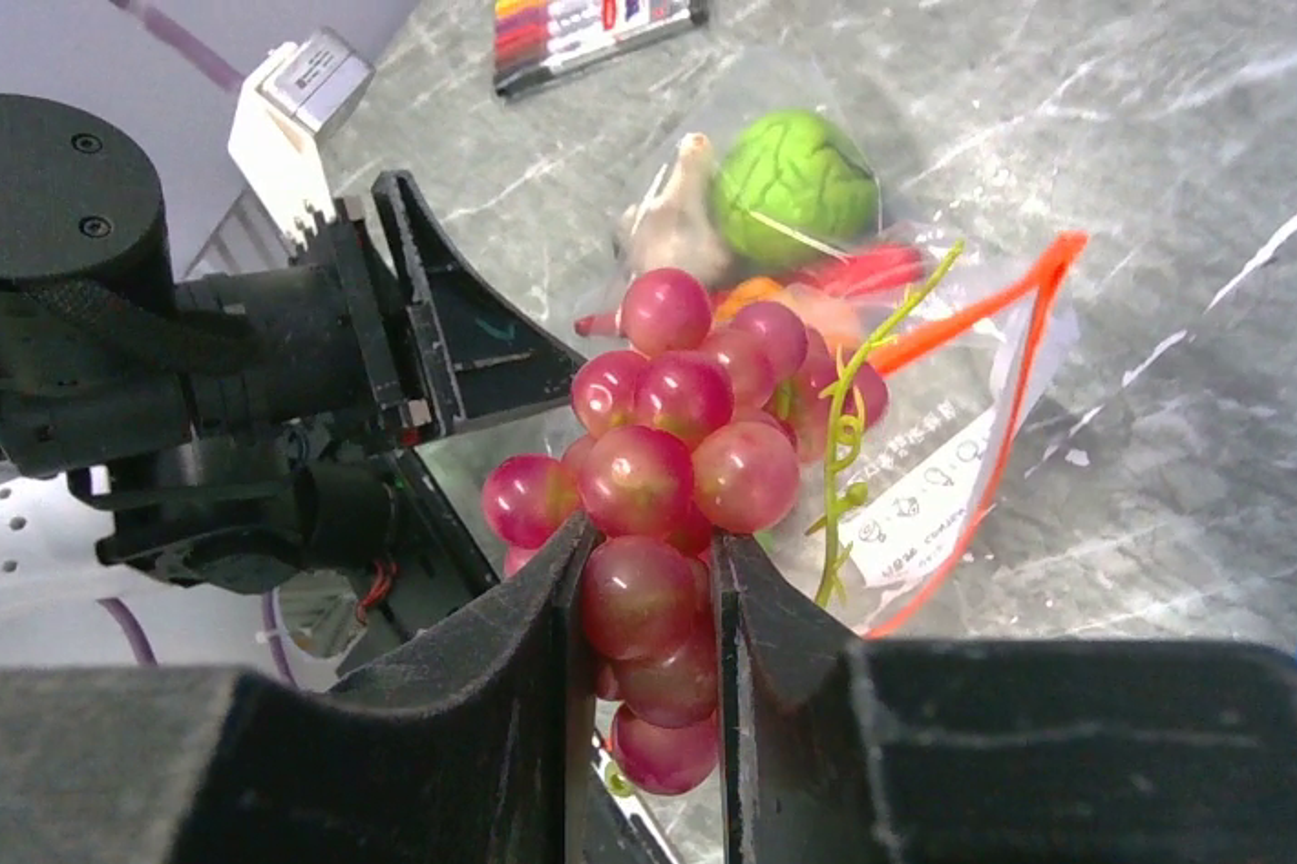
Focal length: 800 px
Operator: would the green ball be more than 0.04 m across
A: No
B: Yes
Robot: B: Yes
Operator: Depth to the green ball, please.
A: 0.327 m
B: 0.620 m
Robot: A: 0.327 m
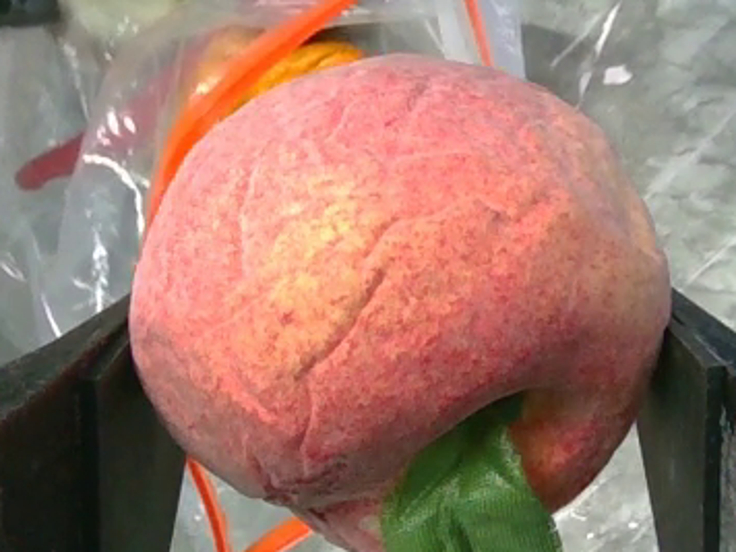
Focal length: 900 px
Operator: would the peach near 400,269 be more than 0.03 m across
A: Yes
B: No
Robot: A: Yes
Operator: Depth to the peach near 400,269, please.
A: 0.191 m
B: 0.095 m
C: 0.769 m
D: 0.383 m
Robot: B: 0.095 m
